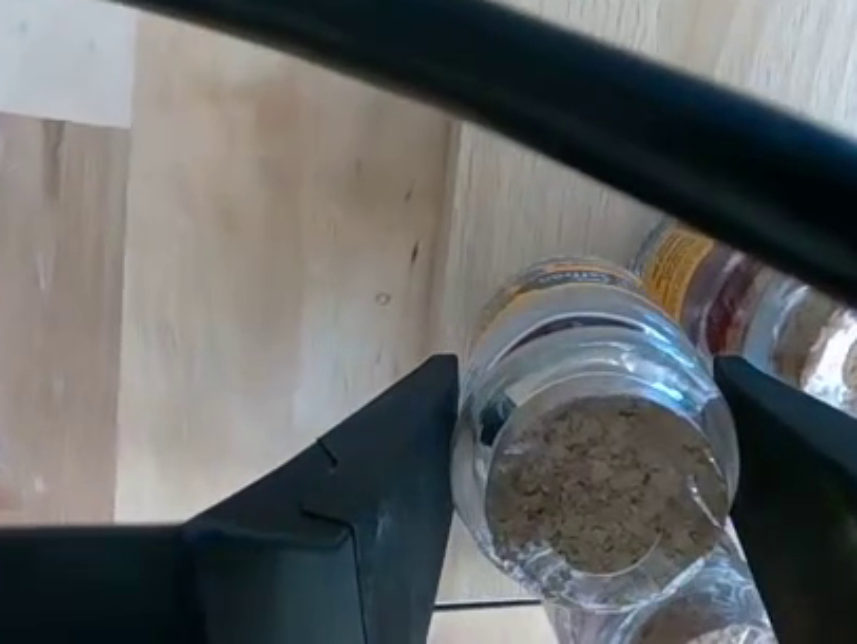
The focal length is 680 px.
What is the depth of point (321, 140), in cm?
17.9
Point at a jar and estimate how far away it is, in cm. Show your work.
Position in the image: (592, 461)
Opposite edges: (459, 416), (735, 454)
Apparent span = sqrt((735 - 459)^2 + (454 - 416)^2) = 279 px
True span ≈ 3.6 cm
Distance from the camera = focal length * true span / apparent span = 680 * 3.6 / 279 = 8.8 cm
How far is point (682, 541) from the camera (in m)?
0.08
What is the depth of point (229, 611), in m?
0.04
